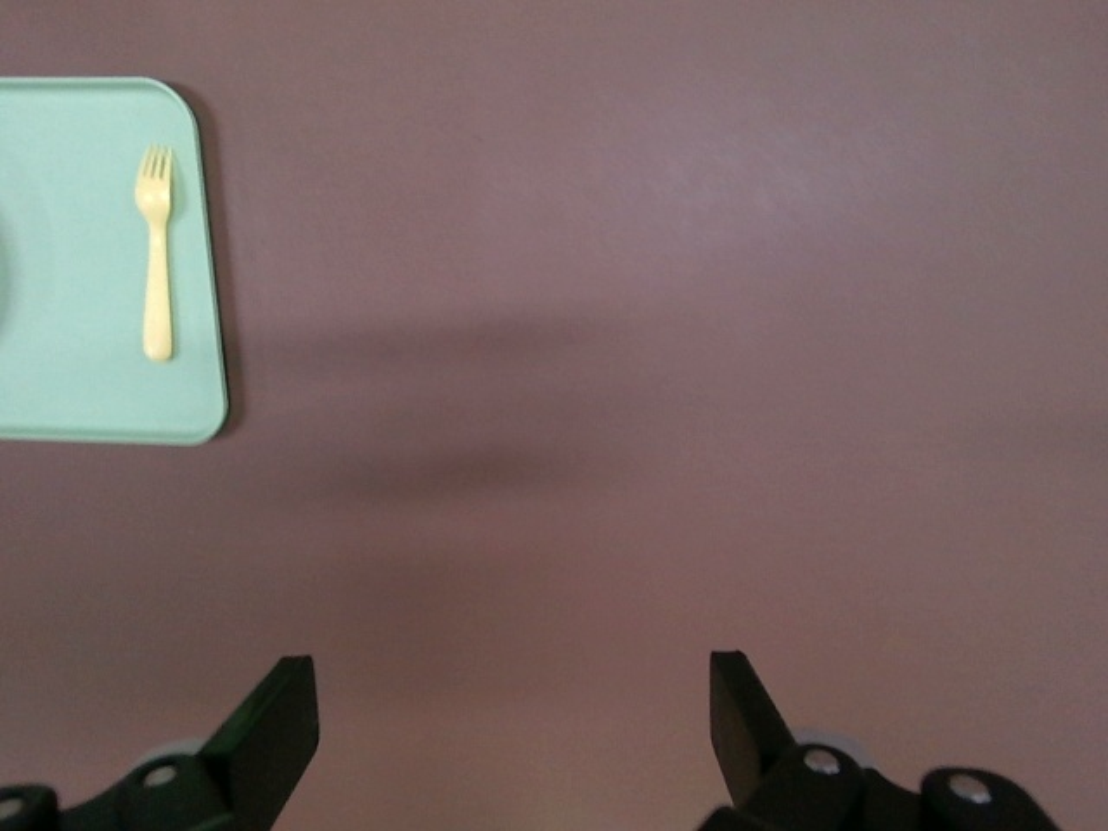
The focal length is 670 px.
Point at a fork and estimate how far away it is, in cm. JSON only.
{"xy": [156, 260], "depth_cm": 49.8}
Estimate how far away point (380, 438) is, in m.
0.524
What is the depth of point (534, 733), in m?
0.580
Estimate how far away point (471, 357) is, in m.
0.502
